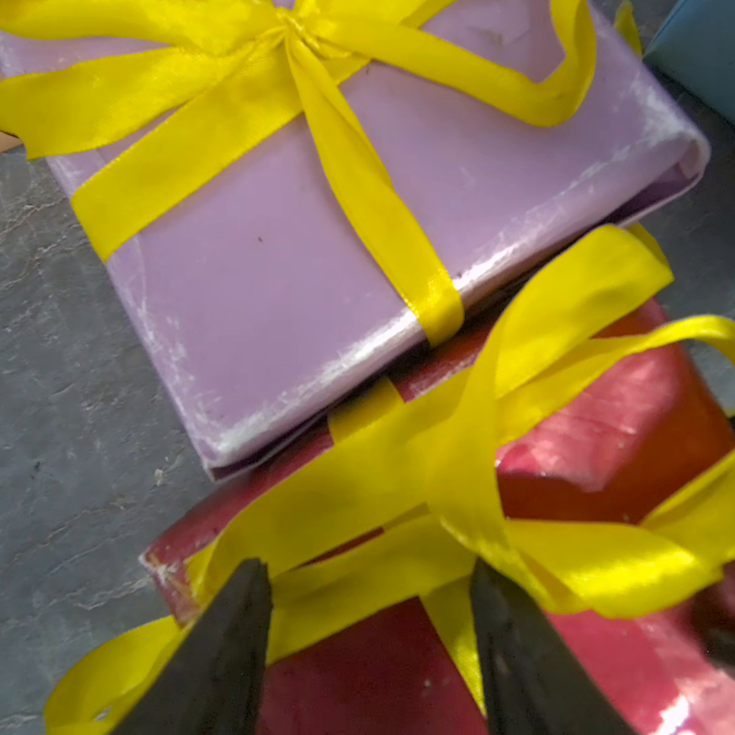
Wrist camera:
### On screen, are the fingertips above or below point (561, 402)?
The fingertips appear below point (561, 402) in the picture.

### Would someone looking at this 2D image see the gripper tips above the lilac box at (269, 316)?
No.

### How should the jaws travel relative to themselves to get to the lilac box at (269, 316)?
The move is 0.021 meters left, 0.043 meters up and 0.033 meters forward.

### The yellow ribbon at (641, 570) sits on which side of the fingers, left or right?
The answer is right.

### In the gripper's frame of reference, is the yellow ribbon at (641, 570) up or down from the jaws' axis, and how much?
Jog 0.012 meters up.

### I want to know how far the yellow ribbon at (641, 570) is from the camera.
I'd estimate 0.084 meters.

